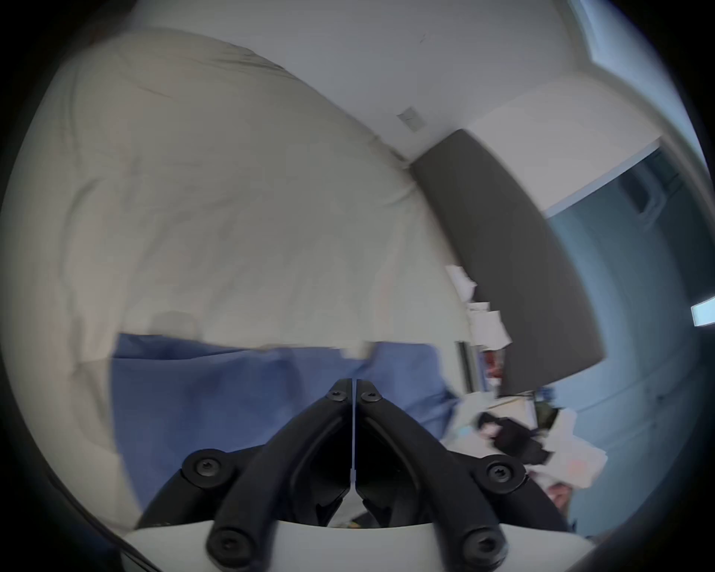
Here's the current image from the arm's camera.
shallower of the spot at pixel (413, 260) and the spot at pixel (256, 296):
spot at pixel (256, 296)
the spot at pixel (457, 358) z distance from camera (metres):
0.494
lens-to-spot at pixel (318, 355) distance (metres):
0.233
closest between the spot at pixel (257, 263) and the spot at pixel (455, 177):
spot at pixel (257, 263)
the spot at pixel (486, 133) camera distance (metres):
0.967
